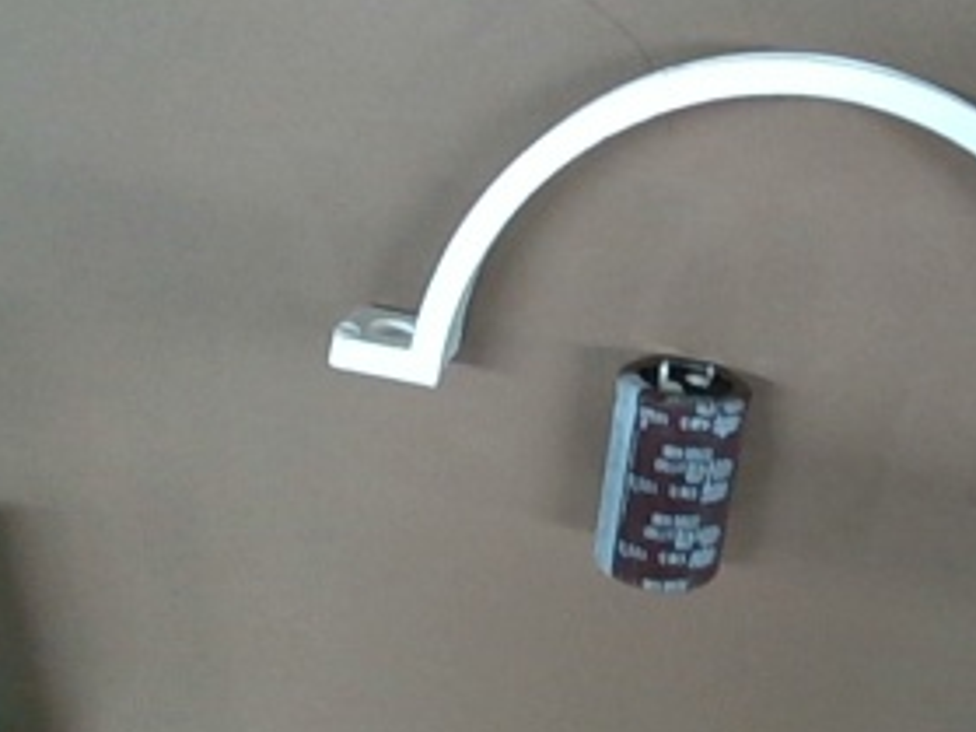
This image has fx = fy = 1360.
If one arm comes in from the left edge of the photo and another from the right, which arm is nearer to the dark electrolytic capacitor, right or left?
right
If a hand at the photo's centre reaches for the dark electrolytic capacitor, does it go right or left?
right
